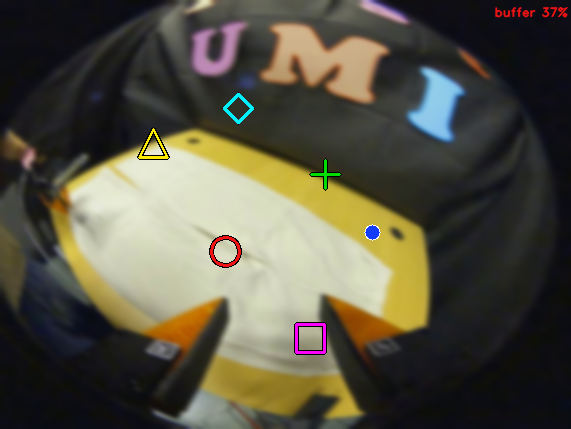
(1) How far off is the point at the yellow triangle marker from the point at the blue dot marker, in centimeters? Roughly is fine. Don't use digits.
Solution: eighty-eight centimetres
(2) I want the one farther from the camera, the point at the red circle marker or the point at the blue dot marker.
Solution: the point at the blue dot marker
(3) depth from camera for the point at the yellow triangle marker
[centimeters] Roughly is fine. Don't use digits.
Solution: fifty-nine centimetres
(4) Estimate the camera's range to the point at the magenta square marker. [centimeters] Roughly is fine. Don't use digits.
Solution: twenty-four centimetres
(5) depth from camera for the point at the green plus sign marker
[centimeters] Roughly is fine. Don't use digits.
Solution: sixty-seven centimetres
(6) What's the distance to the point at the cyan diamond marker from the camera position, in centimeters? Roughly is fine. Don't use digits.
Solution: fifty-six centimetres
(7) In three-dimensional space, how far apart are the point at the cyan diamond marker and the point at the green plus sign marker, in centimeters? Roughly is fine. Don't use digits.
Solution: forty-one centimetres
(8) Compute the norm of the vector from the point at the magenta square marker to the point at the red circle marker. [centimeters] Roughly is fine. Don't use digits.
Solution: twenty-two centimetres
